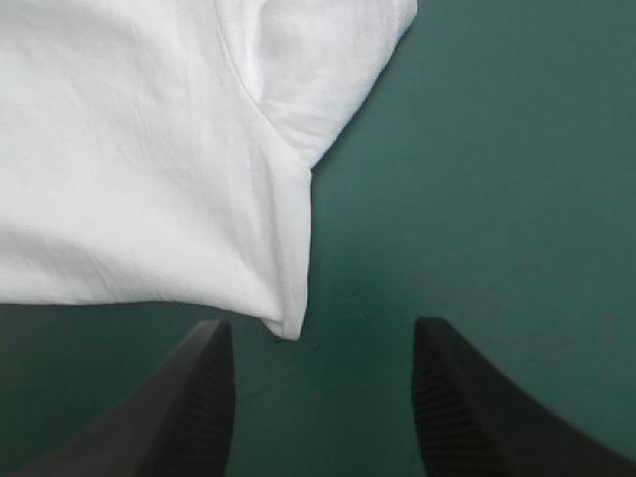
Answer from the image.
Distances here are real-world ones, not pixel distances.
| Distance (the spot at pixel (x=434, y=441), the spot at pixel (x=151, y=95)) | 24.0 cm |
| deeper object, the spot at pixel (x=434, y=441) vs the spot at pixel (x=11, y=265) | The spot at pixel (x=11, y=265) |
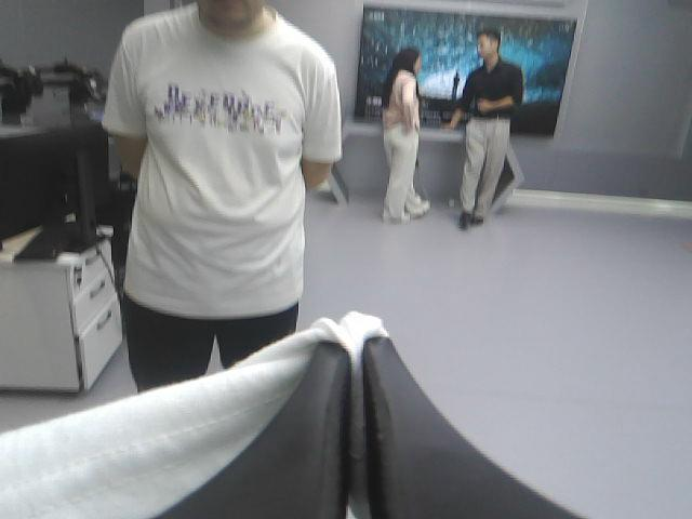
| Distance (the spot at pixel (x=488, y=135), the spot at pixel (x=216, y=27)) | 383.3 cm |
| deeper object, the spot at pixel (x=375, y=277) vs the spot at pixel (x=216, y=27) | The spot at pixel (x=375, y=277) |
